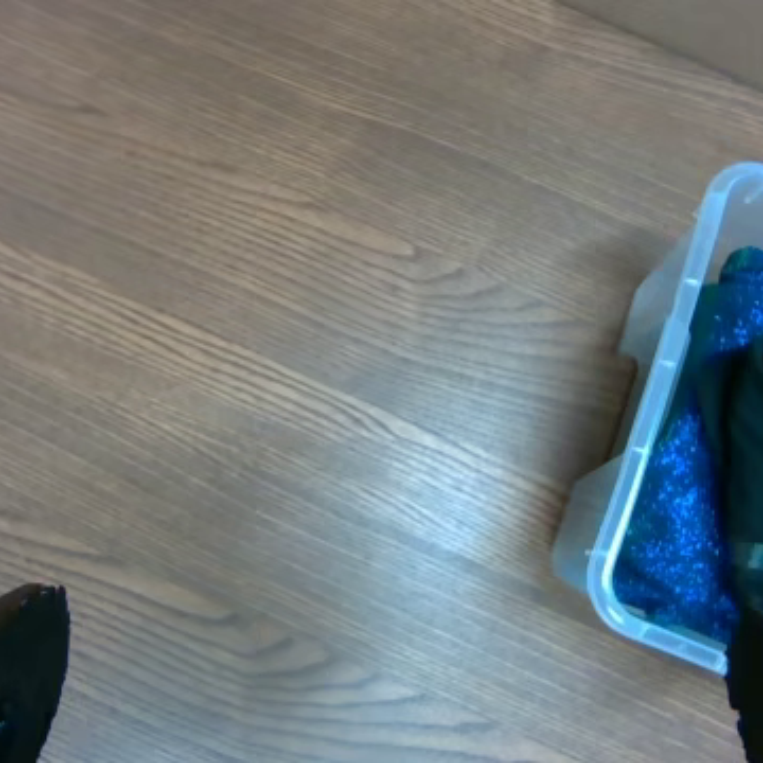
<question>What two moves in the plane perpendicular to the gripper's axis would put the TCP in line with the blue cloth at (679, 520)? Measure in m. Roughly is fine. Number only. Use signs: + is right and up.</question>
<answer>(0.15, -0.15)</answer>
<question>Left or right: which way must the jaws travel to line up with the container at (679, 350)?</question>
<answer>right</answer>
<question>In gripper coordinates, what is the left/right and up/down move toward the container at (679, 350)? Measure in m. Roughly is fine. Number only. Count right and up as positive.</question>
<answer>(0.15, -0.07)</answer>
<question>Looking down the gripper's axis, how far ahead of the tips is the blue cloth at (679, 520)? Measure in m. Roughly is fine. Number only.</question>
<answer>0.23</answer>
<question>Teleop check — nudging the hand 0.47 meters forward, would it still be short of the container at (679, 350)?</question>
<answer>No.</answer>
